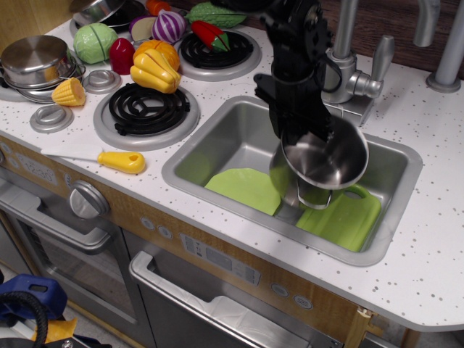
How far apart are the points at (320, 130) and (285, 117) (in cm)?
5.4
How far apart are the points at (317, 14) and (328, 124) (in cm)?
11.3
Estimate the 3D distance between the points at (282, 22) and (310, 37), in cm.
4.6
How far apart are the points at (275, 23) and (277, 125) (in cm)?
17.4
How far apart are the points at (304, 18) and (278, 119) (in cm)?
15.6
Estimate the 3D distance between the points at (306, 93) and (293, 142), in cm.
7.1
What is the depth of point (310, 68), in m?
0.406
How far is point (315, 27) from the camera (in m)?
0.350
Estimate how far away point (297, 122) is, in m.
0.451
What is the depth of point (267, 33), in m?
0.380
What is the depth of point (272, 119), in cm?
48.3
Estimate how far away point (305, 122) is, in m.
0.454
